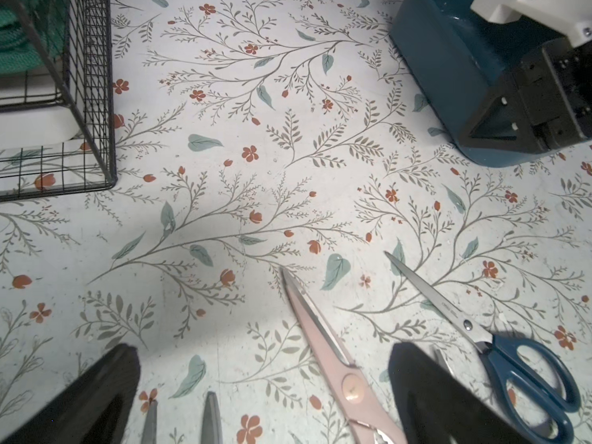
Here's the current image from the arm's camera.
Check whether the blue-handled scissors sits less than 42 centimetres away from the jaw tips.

yes

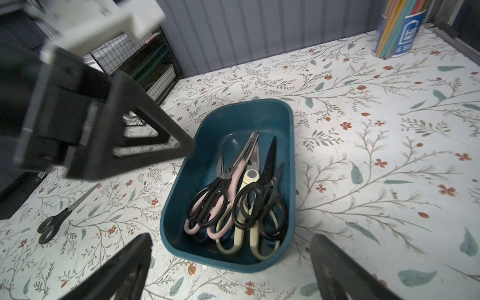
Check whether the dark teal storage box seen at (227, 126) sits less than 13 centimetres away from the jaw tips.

no

